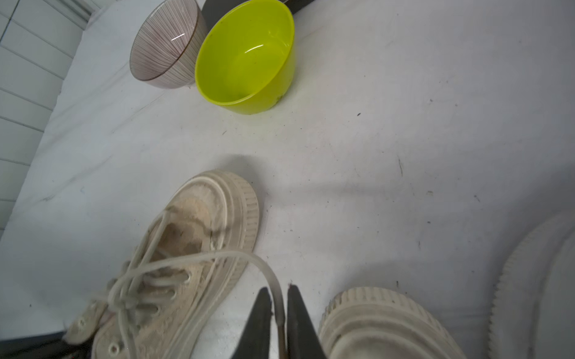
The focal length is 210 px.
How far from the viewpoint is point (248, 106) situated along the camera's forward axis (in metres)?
0.20

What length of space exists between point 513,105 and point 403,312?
0.533 feet

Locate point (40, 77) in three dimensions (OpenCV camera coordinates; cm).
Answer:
(-59.3, -22.9, 46.7)

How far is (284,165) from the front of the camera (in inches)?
8.39

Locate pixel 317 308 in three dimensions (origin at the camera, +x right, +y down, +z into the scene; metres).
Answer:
(0.025, 0.099, 0.170)

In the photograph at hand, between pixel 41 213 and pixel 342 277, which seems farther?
pixel 41 213

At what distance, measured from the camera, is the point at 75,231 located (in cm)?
31.9

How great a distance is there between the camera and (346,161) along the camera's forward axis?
192 millimetres

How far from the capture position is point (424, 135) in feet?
0.57

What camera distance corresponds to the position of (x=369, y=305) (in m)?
0.13

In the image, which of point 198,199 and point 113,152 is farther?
point 113,152

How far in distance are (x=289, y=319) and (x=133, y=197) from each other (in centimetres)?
30.8

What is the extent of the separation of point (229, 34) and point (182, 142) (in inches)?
5.52

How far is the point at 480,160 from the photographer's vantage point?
0.516 ft

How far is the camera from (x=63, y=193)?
363mm

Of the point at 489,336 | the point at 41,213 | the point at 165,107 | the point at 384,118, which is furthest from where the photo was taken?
the point at 41,213

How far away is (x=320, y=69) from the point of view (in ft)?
0.74

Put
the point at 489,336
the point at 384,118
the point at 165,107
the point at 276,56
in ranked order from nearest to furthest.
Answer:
the point at 489,336 < the point at 384,118 < the point at 276,56 < the point at 165,107

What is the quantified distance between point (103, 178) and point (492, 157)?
0.48 m

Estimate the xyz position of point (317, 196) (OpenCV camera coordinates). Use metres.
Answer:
(0.027, 0.015, 0.193)

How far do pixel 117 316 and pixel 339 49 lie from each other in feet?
0.99

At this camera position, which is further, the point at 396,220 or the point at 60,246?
the point at 60,246

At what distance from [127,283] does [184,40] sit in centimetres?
30.3
